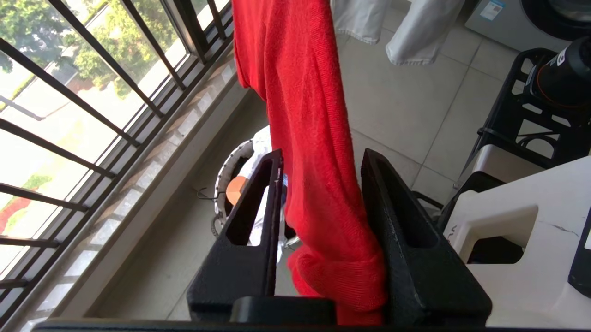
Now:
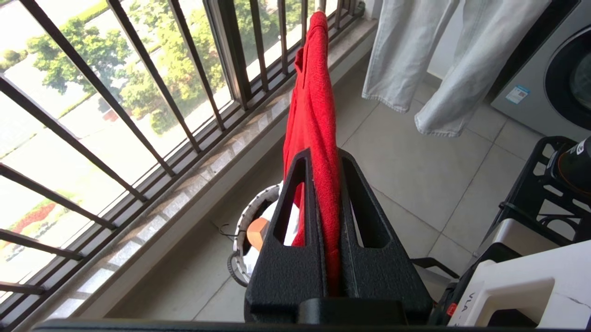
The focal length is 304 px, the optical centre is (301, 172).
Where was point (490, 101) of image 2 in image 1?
[463, 21]
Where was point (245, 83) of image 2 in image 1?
[199, 33]
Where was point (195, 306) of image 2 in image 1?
[189, 271]
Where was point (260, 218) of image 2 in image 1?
[238, 177]
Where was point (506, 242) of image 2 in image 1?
[486, 170]
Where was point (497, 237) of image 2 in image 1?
[477, 165]
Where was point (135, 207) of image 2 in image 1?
[104, 185]
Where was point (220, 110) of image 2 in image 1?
[176, 68]
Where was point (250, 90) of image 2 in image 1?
[205, 40]
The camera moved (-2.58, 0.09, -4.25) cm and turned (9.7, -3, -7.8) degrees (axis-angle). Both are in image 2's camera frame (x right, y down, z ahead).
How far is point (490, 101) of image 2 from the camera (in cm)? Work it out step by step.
In image 1: (463, 21)
Lens distortion: small
Without the rotation = (463, 21) rotated by (-9.7, 3, 7.8) degrees = (489, 100)
Shift in x = 489 - 490 = -1 px, too small to triangulate
Estimated depth ~ 157.3 cm
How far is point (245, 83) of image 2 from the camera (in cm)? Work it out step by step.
In image 1: (199, 33)
Lens distortion: small
Without the rotation = (199, 33) rotated by (-9.7, 3, 7.8) degrees = (237, 82)
Shift in x = 237 - 245 = -8 px, too small to triangulate
Estimated depth ~ 110.9 cm
